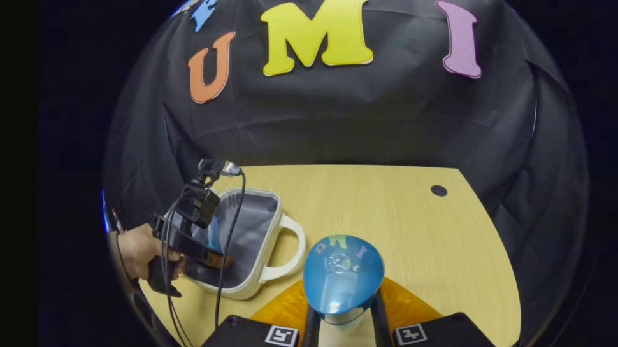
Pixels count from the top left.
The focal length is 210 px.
Say the depth of the spot at pixel column 200, row 109. 82.3 centimeters
Give the depth of the spot at pixel column 469, row 196 relative to the camera. 49.3 centimeters
From this vantage point, how far off is the spot at pixel column 485, row 315? 18.4 centimeters
Estimate the distance from the camera to the spot at pixel column 406, row 216. 46.1 centimeters
distance camera the spot at pixel column 309, row 50 53.9 centimeters
